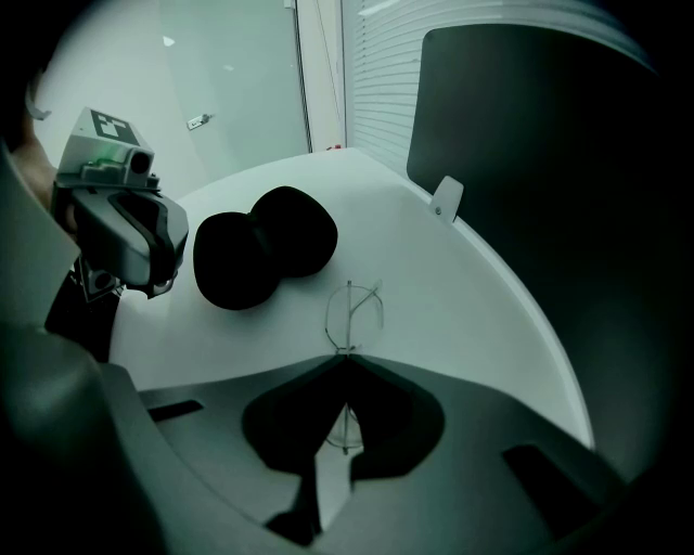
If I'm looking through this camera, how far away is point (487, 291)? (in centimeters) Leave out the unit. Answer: 14.0
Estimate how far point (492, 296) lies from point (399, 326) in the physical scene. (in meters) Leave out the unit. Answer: 0.110
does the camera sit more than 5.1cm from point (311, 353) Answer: yes
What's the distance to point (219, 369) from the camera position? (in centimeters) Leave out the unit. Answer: 11.3
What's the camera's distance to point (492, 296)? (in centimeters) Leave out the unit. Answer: 13.6
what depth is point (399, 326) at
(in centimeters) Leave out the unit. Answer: 12.9
